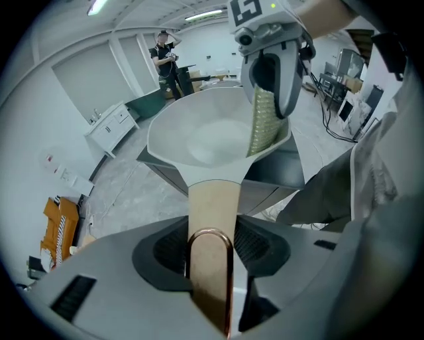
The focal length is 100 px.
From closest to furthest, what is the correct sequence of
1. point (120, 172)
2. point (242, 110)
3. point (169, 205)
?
point (242, 110) < point (169, 205) < point (120, 172)

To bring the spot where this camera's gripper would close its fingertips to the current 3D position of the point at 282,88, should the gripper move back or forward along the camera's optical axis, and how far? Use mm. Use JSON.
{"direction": "back", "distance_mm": 21}

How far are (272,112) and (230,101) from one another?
23.8 cm

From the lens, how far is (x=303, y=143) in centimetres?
110.0

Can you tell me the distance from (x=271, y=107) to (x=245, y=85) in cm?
8.0

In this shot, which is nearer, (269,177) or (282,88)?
(282,88)

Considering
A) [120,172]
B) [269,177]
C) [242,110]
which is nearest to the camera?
[269,177]

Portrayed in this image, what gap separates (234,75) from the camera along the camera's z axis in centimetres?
339.6

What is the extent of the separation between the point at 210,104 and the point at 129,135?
285.3 centimetres

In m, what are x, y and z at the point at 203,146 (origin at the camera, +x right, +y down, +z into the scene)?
(-0.020, -0.062, 0.274)

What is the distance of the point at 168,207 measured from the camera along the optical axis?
39.40 inches

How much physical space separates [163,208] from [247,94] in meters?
1.182

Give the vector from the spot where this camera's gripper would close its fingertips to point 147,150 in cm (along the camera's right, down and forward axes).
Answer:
(-23.8, -11.7, 21.0)

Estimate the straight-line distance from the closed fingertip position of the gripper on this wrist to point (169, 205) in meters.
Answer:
1.073

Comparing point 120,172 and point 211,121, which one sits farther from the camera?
point 120,172

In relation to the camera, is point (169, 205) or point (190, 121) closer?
point (190, 121)

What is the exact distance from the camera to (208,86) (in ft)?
1.960

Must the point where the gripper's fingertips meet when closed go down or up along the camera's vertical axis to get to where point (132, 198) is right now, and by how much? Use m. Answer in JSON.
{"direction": "down", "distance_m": 0.362}

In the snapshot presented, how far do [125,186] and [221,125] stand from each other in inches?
66.59

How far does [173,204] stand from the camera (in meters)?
1.015

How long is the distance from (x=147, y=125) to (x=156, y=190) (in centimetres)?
196.1

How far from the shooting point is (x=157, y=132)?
0.216 metres

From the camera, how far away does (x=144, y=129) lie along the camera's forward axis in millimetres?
2088

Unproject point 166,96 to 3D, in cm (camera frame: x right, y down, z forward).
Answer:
(-155.9, -247.8, 286.9)

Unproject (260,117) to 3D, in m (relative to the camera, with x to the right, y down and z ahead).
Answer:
(0.055, -0.056, 0.097)

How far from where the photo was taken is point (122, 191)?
1.210 m

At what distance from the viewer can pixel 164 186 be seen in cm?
115.0
